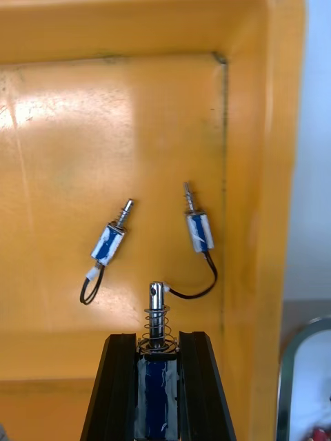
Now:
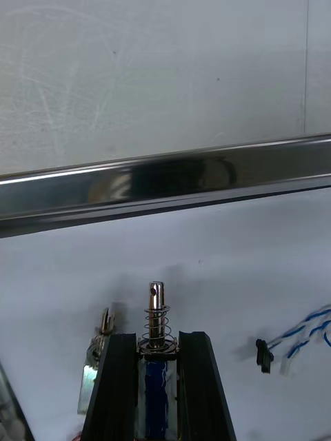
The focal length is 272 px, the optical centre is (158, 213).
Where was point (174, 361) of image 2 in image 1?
moved
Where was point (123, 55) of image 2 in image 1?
out of view
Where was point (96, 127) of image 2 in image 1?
out of view
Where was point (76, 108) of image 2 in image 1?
out of view
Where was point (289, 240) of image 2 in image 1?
out of view
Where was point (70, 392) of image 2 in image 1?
[319, 403]
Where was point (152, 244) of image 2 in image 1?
out of view
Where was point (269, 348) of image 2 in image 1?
out of view
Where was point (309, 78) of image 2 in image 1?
out of view
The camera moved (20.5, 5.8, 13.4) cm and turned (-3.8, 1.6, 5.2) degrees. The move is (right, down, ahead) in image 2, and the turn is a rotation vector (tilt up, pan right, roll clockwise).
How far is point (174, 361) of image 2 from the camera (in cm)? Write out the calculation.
Match in image 1: it moved, so can't triangulate
Depth ≈ 9.3 cm
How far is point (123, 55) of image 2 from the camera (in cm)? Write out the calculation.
Match in image 1: out of view, so can't triangulate
Depth ≈ 9.4 cm
